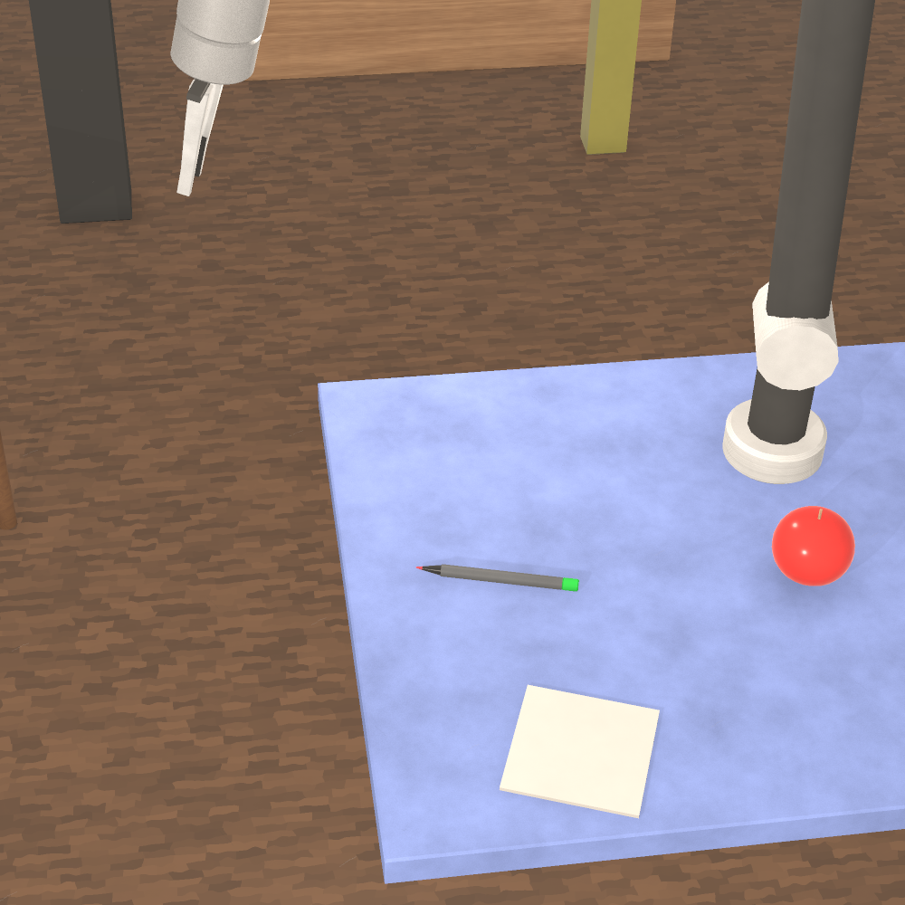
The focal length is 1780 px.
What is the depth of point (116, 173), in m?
3.032
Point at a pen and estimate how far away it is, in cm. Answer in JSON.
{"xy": [503, 576], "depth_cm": 154.8}
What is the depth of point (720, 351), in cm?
285.6
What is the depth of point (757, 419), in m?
1.649
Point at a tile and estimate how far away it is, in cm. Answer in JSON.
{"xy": [581, 751], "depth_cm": 141.0}
